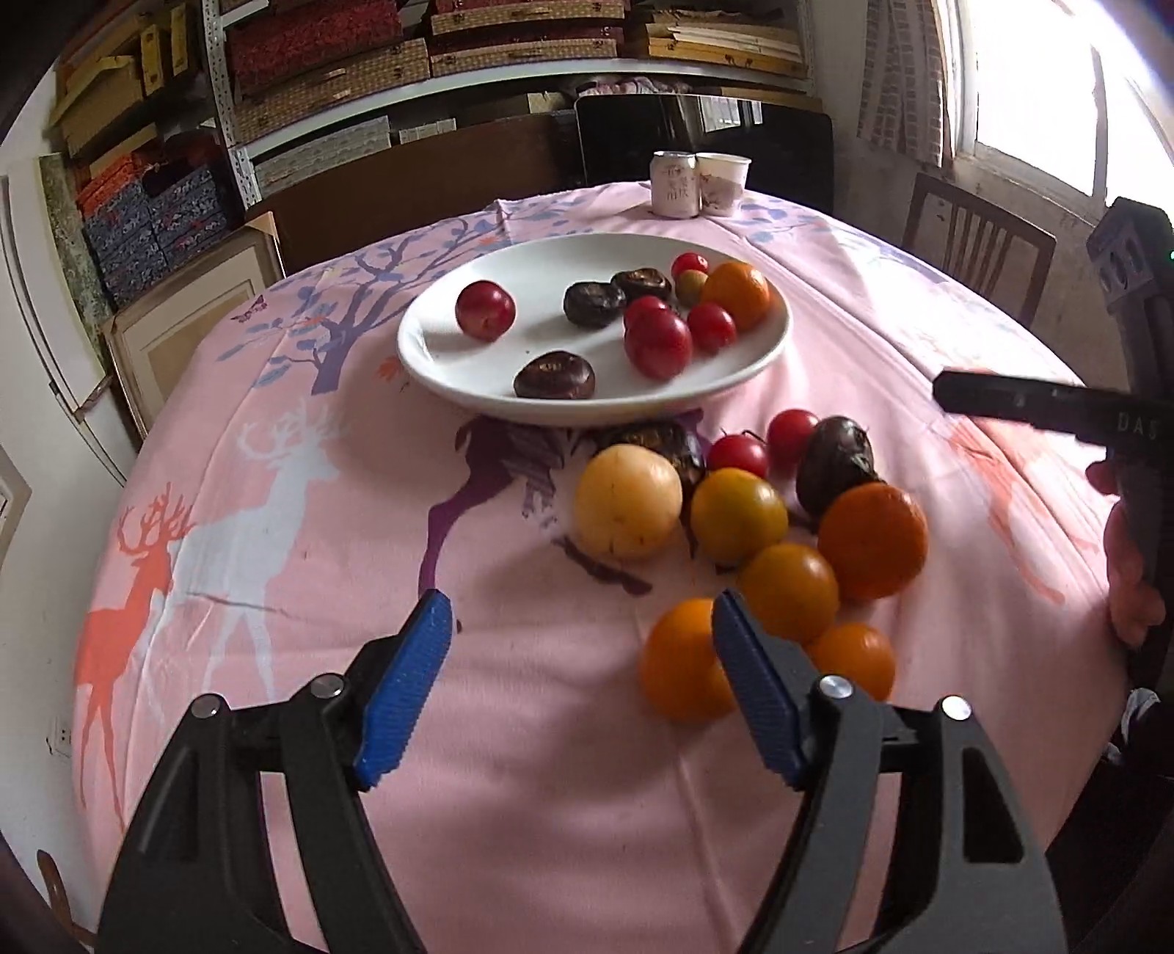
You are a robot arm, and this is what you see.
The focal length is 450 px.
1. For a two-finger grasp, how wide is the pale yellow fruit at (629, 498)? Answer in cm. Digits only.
3.9
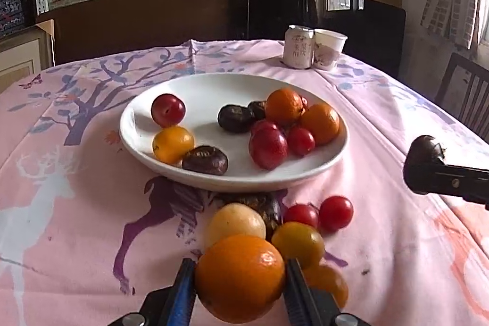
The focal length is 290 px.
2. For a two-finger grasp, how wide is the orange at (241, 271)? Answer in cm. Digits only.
3.6
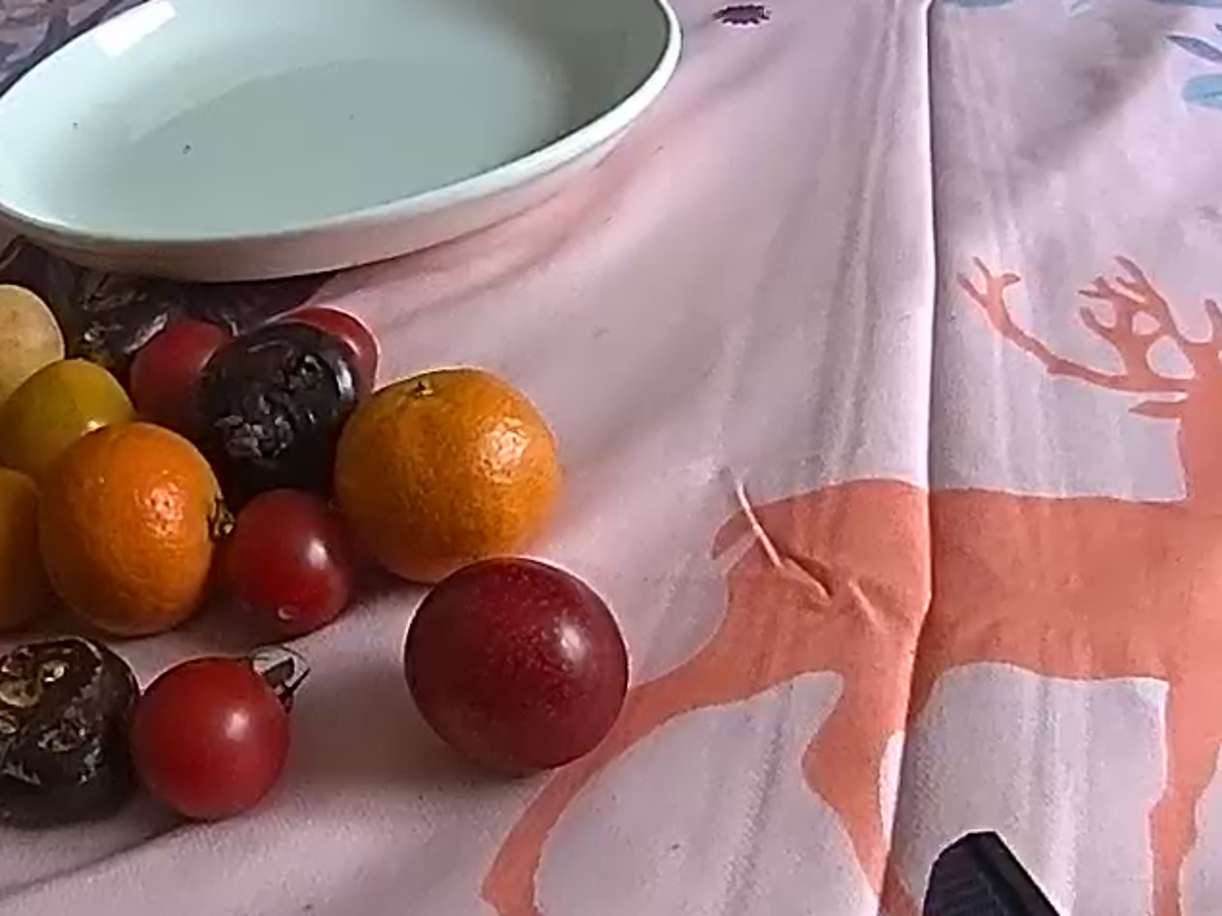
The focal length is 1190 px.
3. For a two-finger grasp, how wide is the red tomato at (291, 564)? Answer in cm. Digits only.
2.9
